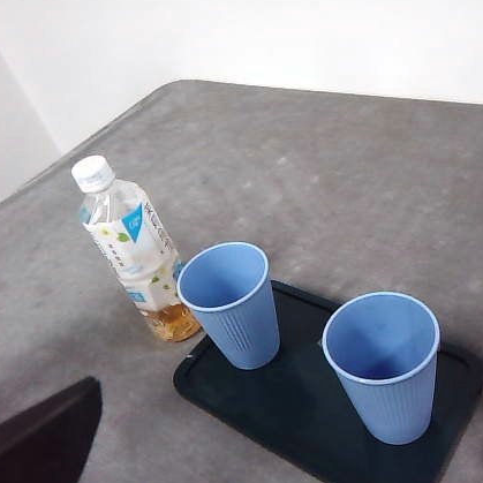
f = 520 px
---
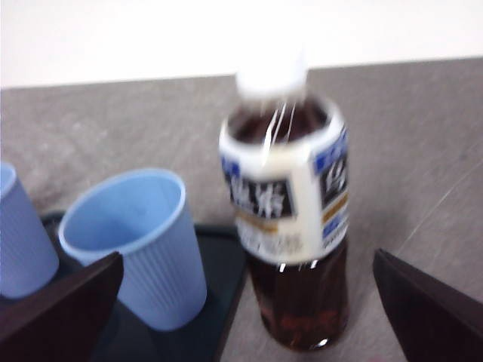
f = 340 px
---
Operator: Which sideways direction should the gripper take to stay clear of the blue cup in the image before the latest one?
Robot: left
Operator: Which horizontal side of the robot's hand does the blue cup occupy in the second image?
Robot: left
